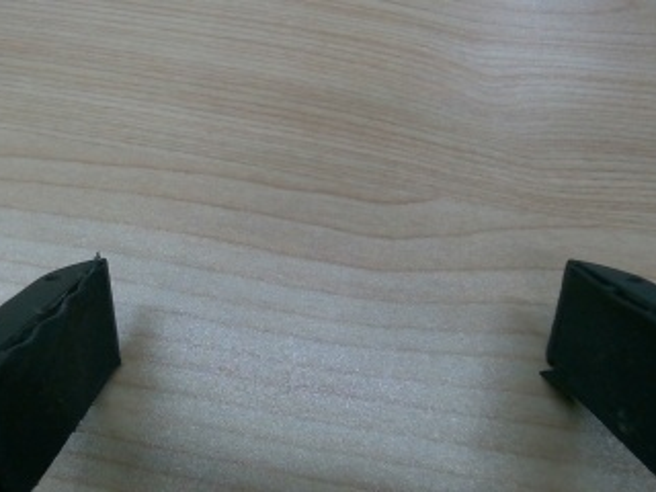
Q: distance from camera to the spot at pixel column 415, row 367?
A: approximately 10.3 cm
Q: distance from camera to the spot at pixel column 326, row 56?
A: approximately 13.7 cm
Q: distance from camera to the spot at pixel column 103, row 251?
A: approximately 10.5 cm
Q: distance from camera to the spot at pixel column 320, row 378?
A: approximately 10.0 cm
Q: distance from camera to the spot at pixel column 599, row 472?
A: approximately 9.8 cm
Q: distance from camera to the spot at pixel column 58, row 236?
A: approximately 10.6 cm
